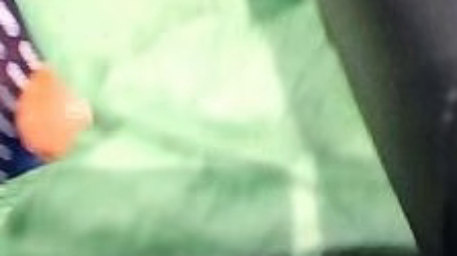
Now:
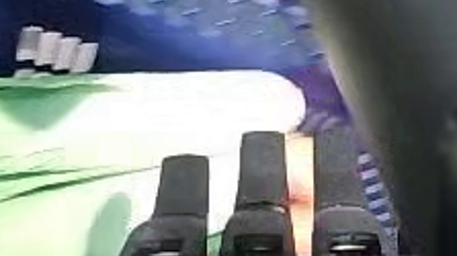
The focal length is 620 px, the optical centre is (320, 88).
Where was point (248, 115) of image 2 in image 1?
hidden
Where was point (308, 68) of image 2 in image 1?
out of view
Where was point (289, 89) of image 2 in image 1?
out of view
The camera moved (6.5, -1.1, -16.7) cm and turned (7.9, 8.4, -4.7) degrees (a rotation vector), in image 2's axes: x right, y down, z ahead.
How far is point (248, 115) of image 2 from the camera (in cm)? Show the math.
Same point in image 1: hidden, so can't triangulate
Estimated depth ≈ 50.9 cm
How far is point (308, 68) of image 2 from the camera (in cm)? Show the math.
Same point in image 1: out of view, so can't triangulate
Estimated depth ≈ 53.8 cm
